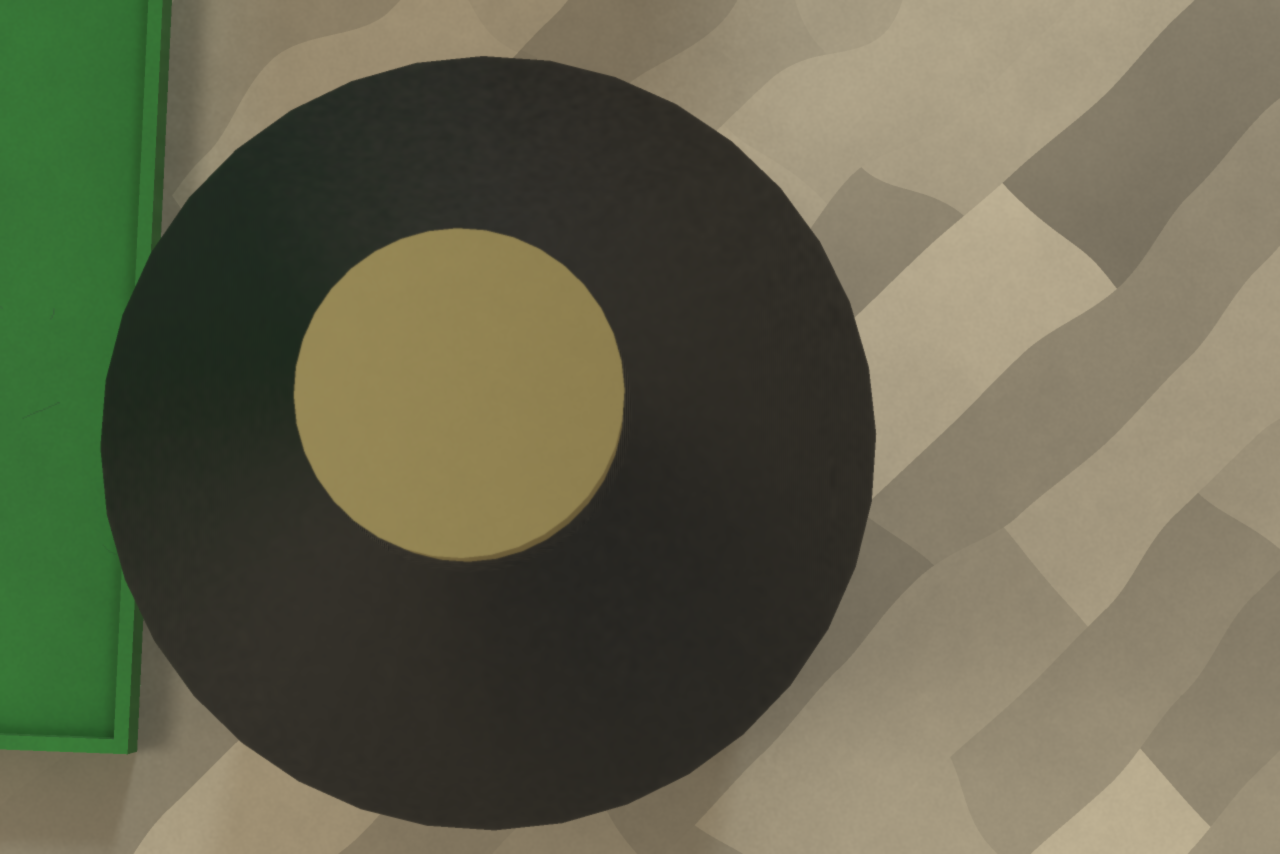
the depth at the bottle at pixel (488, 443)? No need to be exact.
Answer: 0.31 m
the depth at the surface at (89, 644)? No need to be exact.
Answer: 0.62 m
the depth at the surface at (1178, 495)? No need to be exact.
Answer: 0.63 m
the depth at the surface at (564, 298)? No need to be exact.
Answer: 0.31 m
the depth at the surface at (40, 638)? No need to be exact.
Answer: 0.62 m
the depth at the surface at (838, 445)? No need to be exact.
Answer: 0.38 m
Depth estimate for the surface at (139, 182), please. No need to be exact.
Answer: 0.62 m
